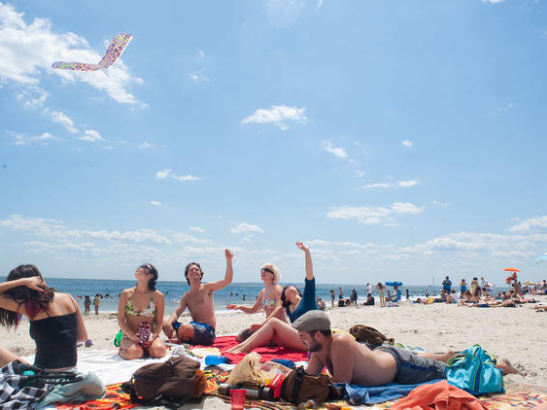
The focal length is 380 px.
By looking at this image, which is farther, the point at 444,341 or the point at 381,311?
the point at 381,311

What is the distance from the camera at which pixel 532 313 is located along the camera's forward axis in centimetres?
1308

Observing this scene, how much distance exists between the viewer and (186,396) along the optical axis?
335 cm

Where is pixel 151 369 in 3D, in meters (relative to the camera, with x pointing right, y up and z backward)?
(-1.12, -1.51, -3.42)

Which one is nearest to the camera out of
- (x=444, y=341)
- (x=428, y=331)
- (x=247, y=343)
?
(x=247, y=343)

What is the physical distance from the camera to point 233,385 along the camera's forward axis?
143 inches

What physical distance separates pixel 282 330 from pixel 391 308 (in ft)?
46.8

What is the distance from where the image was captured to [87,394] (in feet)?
11.2

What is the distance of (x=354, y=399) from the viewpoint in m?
3.47

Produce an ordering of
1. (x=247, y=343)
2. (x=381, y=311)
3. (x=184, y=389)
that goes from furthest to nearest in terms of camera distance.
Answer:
(x=381, y=311), (x=247, y=343), (x=184, y=389)

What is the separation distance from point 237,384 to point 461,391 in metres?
1.95

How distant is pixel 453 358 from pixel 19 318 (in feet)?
14.7

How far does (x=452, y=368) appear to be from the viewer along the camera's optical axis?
409cm

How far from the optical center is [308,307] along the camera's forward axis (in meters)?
5.65

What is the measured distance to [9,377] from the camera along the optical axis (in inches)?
119

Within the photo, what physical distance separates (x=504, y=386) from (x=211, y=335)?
13.5 feet

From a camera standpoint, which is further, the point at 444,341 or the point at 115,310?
the point at 115,310

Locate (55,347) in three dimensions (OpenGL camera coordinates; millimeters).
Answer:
(-2042, -1338, -3475)

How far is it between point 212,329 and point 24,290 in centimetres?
359

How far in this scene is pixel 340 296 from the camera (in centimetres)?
2440

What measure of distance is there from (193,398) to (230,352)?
1.99 meters

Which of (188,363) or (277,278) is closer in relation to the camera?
(188,363)

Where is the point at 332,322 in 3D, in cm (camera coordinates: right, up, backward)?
(189, -379, -1226)
